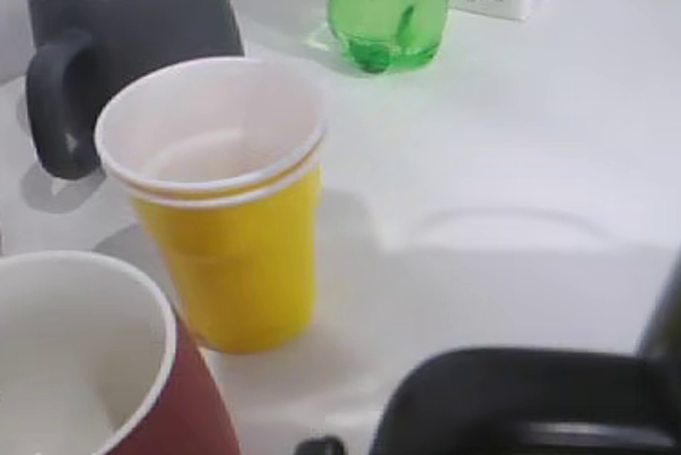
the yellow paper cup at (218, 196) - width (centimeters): 6
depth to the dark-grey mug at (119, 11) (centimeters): 35
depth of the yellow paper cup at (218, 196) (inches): 10
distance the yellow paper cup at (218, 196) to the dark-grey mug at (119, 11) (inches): 5
